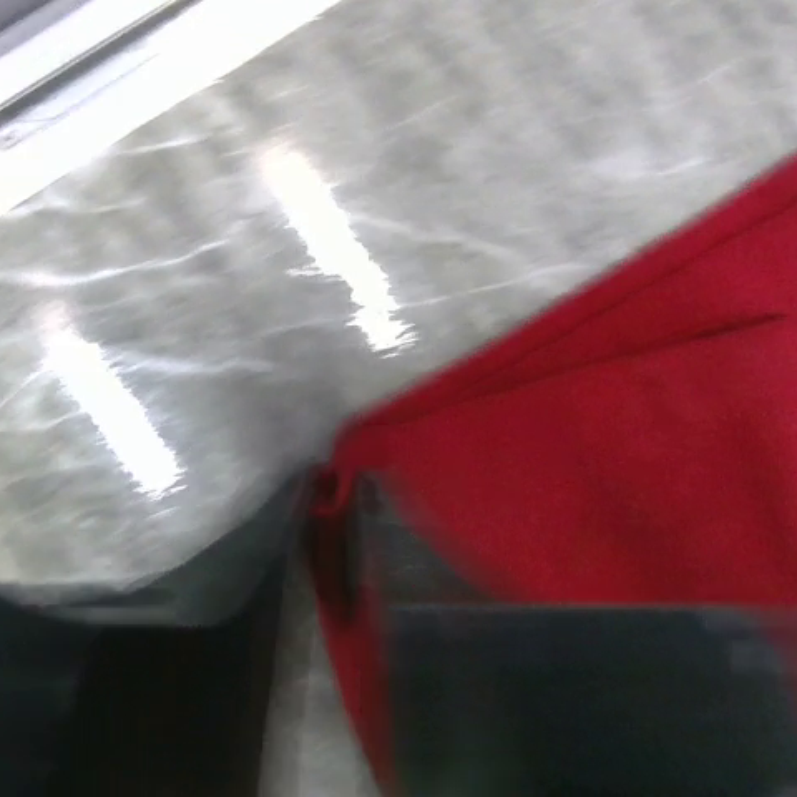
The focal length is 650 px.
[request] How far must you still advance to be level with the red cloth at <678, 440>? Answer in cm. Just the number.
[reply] 1.3
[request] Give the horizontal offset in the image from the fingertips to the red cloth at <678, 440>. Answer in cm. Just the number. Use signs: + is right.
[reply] 8.4
